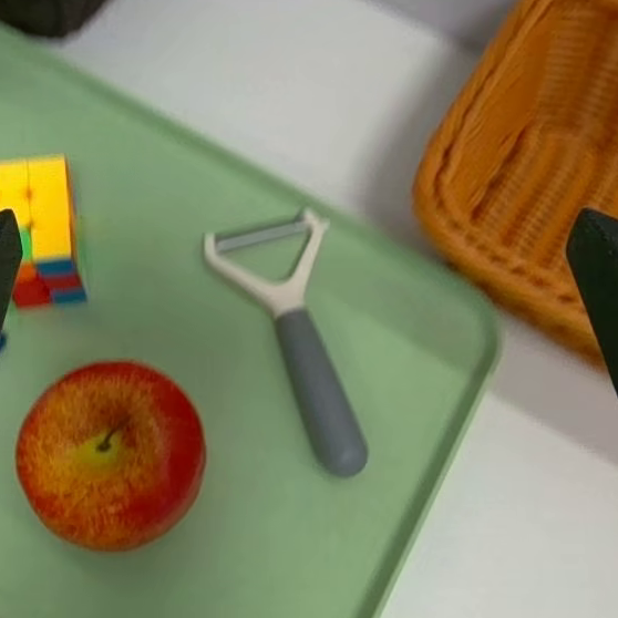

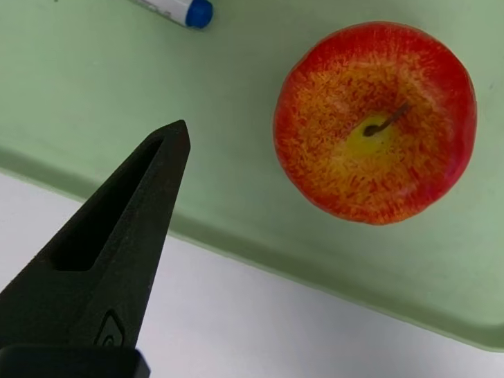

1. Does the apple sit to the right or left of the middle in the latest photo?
Right
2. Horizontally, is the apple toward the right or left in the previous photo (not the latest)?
Left
